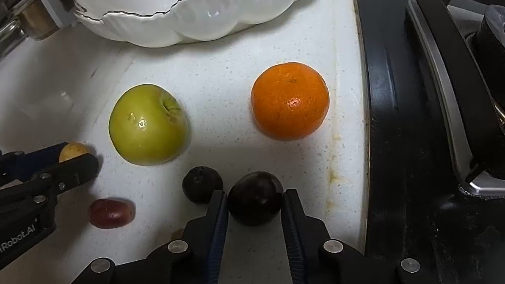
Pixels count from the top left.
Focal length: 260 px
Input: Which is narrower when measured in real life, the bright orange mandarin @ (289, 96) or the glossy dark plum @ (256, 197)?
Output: glossy dark plum
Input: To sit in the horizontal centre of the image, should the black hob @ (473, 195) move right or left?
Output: left
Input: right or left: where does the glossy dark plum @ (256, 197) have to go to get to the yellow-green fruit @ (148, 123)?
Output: left
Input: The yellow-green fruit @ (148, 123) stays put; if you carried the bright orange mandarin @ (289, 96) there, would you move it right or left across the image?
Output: left
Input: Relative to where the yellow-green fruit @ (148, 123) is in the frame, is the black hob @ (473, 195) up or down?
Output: down
